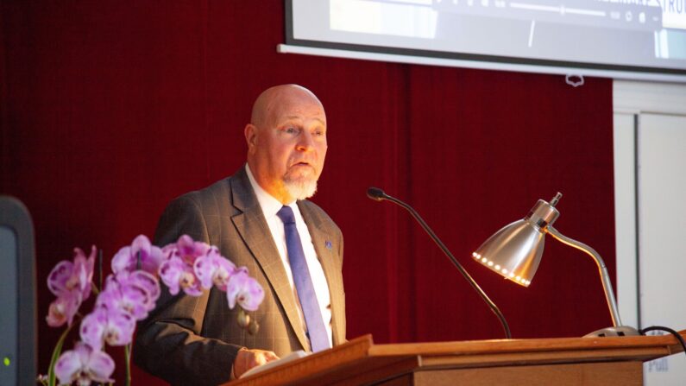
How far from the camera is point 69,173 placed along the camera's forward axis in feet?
21.7

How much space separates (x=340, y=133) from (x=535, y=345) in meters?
4.41

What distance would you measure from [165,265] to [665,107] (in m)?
7.00

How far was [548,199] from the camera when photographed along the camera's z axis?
862 centimetres

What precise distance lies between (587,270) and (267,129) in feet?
11.1

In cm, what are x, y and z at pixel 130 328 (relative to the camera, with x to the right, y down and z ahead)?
(-31, 20, 262)

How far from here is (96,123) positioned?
6742mm

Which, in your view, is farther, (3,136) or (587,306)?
(587,306)

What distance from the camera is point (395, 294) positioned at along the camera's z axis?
25.8 feet

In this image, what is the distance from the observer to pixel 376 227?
780 cm

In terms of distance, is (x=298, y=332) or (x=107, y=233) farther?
(x=107, y=233)

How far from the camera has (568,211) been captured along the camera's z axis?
28.6 feet

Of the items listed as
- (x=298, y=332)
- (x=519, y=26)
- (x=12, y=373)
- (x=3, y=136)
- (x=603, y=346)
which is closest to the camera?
(x=12, y=373)

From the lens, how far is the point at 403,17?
7.70 meters

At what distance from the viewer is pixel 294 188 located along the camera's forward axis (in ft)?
18.5

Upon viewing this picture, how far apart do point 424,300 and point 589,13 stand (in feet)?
5.33

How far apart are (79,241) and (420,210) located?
1.92 m

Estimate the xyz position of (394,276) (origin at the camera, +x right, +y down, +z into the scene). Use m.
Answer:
(0.23, 0.37, 7.91)

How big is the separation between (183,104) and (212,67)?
22 centimetres

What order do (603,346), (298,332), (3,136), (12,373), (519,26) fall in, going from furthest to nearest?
(519,26) > (3,136) > (298,332) > (603,346) > (12,373)

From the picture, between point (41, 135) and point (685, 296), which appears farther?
point (685, 296)

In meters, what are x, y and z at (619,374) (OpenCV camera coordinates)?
(0.57, 0.38, 3.72)

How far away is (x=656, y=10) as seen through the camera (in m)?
8.73
